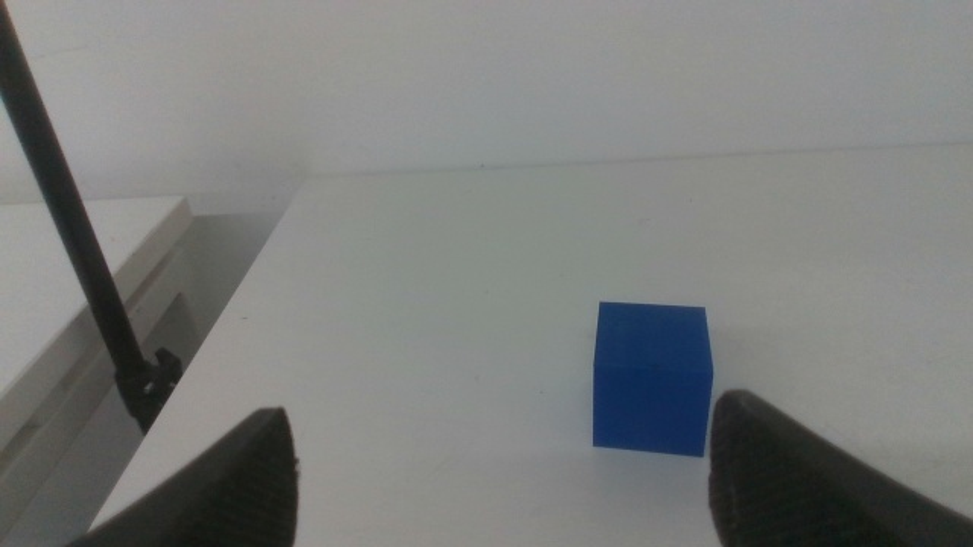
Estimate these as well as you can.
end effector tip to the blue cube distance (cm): 19.5
